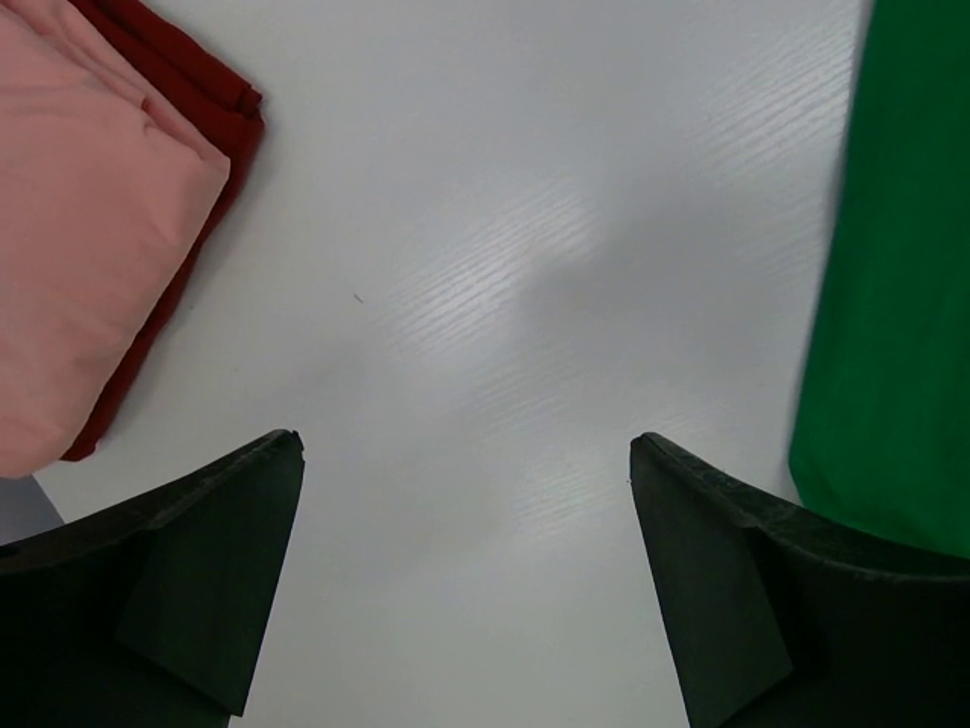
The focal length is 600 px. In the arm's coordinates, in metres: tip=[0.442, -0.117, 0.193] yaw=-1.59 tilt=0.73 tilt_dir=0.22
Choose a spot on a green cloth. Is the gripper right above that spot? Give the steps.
Green cloth: at (881, 443)
Going straight down, the gripper lands at: (546, 342)
Error right in the picture ≈ 0.169 m
Error up in the picture ≈ -0.048 m
Picture right, in the arm's axes = (cos(yaw), sin(yaw)) = (cos(-1.59), sin(-1.59)) = (-0.019, -1.000)
Picture up, in the arm's axes = (-sin(yaw), cos(yaw)) = (1.000, -0.019)
Move = error right · picture right + error up · picture up = 0.169 · (-0.019, -1.000) + (-0.048) · (1.000, -0.019) = (-0.051, -0.168) m
Goal = tip + move = (0.442, -0.117) + (-0.051, -0.168) = (0.391, -0.285) m
Distance to move = √((-0.051)² + (-0.168)²) = 0.176 m
Lined up (within 0.02 m)? 0.176 ≥ 0.02, so no
